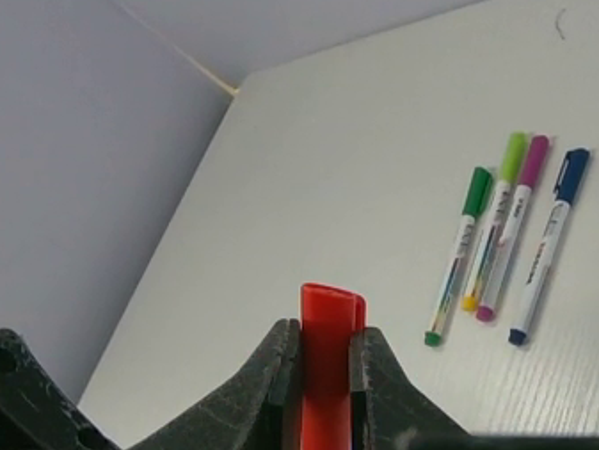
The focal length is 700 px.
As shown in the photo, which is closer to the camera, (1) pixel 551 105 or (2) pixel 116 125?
(1) pixel 551 105

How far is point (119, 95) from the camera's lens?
0.890 metres

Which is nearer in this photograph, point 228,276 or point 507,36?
point 507,36

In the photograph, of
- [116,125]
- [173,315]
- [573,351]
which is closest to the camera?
[573,351]

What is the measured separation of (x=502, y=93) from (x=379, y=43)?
0.211 meters

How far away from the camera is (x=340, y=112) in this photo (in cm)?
71.2

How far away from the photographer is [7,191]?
80.6 cm

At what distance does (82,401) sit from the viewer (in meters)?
0.785

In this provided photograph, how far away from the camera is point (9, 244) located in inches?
31.71

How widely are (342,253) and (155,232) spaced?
393mm

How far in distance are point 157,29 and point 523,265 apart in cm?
63.5

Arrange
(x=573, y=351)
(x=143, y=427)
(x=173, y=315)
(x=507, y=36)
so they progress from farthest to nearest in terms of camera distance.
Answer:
(x=173, y=315) > (x=143, y=427) > (x=507, y=36) > (x=573, y=351)

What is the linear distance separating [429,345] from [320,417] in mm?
333

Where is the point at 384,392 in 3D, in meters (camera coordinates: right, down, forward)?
(0.012, 0.024, 0.100)

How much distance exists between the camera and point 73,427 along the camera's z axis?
0.650ft

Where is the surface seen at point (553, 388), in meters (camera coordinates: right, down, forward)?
(0.145, 0.093, 0.384)

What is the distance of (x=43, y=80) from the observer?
2.734 ft

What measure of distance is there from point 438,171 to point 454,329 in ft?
0.485

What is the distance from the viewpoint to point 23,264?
2.672 feet

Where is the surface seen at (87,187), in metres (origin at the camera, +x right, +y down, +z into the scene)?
(-0.251, -0.044, 0.863)

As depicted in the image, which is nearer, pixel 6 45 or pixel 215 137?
pixel 6 45

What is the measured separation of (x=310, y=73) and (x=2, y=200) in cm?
36.9

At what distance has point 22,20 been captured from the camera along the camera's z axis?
0.820 metres
